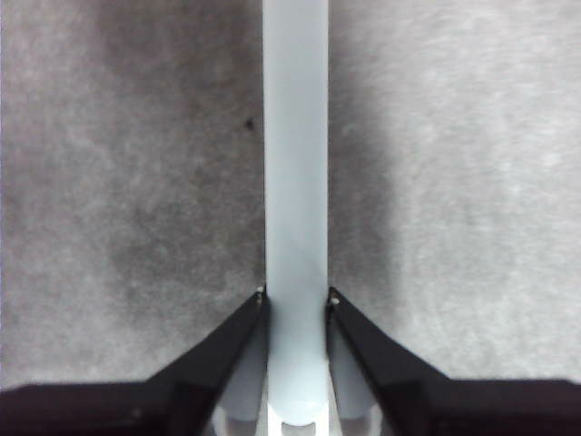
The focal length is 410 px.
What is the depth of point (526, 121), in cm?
15.9
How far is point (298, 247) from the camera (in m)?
0.114
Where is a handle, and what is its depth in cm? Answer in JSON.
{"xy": [295, 182], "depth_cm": 11.3}
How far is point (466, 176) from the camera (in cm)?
15.4
